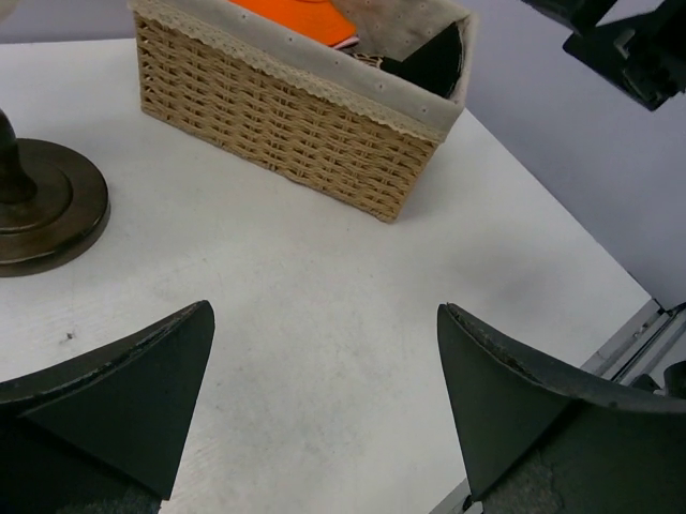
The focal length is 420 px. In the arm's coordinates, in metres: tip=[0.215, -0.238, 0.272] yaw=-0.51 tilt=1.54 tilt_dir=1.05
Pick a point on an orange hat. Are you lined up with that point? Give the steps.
Orange hat: pixel (317, 20)
Going straight down, the gripper lands at: (239, 460)
Offset right in the picture ≈ 0.000 m
Offset up in the picture ≈ 0.434 m
Picture right, in the arm's axes = (cos(yaw), sin(yaw)) = (cos(-0.51), sin(-0.51)) = (0.873, -0.488)
Picture up, in the arm's axes = (-sin(yaw), cos(yaw)) = (0.488, 0.873)
Move = offset right × picture right + offset up × picture up = 0.000 × (0.873, -0.488) + 0.434 × (0.488, 0.873) = (0.212, 0.379) m
Goal = tip + move = (0.215, -0.238) + (0.212, 0.379) = (0.427, 0.141) m
Distance to move = √(0.212² + 0.379²) = 0.434 m
Lined up (within 0.02 m)? 0.434 ≥ 0.02, so no
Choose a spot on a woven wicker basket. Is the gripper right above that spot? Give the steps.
Woven wicker basket: pixel (334, 150)
Going straight down, the gripper lands at: (239, 460)
Offset right in the picture ≈ 0.049 m
Offset up in the picture ≈ 0.315 m
Picture right, in the arm's axes = (cos(yaw), sin(yaw)) = (cos(-0.51), sin(-0.51)) = (0.873, -0.488)
Picture up, in the arm's axes = (-sin(yaw), cos(yaw)) = (0.488, 0.873)
Move = offset right × picture right + offset up × picture up = 0.049 × (0.873, -0.488) + 0.315 × (0.488, 0.873) = (0.196, 0.251) m
Goal = tip + move = (0.215, -0.238) + (0.196, 0.251) = (0.411, 0.013) m
Distance to move = √(0.196² + 0.251²) = 0.318 m
Lined up (within 0.02 m)? 0.318 ≥ 0.02, so no
